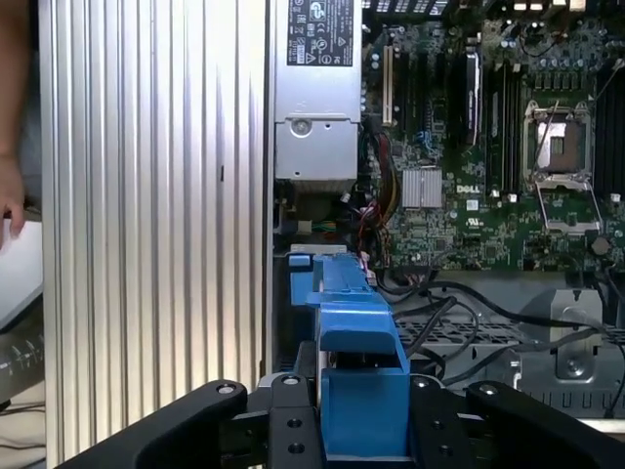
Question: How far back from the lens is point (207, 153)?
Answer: approximately 460 mm

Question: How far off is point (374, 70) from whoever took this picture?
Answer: approximately 426 mm

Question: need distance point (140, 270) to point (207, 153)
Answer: approximately 159 mm

